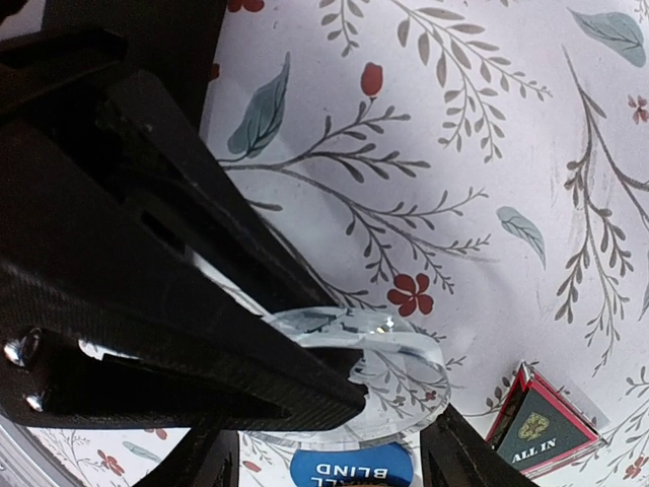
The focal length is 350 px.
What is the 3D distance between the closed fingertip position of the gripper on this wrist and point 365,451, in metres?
0.033

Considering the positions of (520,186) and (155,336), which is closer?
(155,336)

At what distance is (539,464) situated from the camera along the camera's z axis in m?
0.099

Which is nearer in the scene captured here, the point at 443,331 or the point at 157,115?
the point at 157,115

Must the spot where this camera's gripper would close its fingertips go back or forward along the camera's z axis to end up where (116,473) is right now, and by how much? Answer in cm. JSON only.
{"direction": "forward", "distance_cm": 4.6}

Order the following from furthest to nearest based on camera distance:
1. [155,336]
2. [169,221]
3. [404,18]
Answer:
[404,18] → [169,221] → [155,336]

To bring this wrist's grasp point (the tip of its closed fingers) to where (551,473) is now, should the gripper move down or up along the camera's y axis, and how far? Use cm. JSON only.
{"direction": "down", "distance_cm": 5.3}

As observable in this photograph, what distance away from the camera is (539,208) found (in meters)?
0.089

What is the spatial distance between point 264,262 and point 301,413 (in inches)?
1.19

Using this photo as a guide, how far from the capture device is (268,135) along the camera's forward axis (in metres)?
0.093

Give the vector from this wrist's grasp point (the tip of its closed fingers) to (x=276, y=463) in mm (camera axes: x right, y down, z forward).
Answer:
(-22, 38, 26)

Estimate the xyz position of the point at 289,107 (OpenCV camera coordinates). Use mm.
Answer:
(-10, -37, 91)

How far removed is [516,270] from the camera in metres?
0.093

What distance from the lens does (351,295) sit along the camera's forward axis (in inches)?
3.96

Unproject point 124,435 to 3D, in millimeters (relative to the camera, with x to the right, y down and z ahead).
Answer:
(-98, 94, 129)

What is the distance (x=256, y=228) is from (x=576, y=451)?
5.85 inches

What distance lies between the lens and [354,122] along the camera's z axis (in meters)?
0.090

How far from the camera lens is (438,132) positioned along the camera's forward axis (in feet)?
0.289

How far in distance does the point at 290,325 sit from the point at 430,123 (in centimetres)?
6.4

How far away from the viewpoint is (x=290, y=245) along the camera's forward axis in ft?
0.326

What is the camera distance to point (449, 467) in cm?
6.8

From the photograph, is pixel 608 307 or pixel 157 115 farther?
pixel 608 307

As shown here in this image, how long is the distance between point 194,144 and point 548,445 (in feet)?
0.494

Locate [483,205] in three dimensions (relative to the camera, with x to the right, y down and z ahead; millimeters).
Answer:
(44, -10, 91)

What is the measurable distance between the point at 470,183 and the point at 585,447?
121 mm

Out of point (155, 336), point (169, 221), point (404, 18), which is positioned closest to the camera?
point (155, 336)
